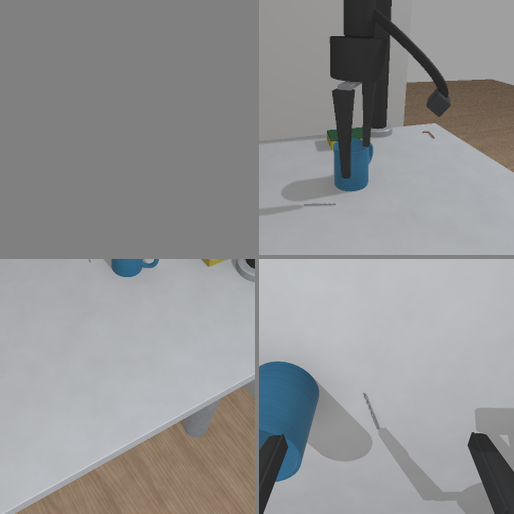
Out of the mug seen at column 266, row 408 and the spot at column 436, row 297, which is closer in?

The mug seen at column 266, row 408.

Need to know the nearer one: the spot at column 454, row 341 or the spot at column 277, row 508.

The spot at column 454, row 341.

The spot at column 397, row 452 is it farther from camera than the spot at column 485, row 341? Return a boolean.

True

how far the mug seen at column 266, row 408 from the spot at column 397, row 452

About 18.4 cm.

The spot at column 373, row 359 is how far from the camera?

About 22.1 cm.

The spot at column 501, row 333 is less than 40 cm from camera, true? Return a boolean.

True

Could you work out the distance between the spot at column 373, row 359 and the spot at column 277, row 508?

About 31.2 cm.

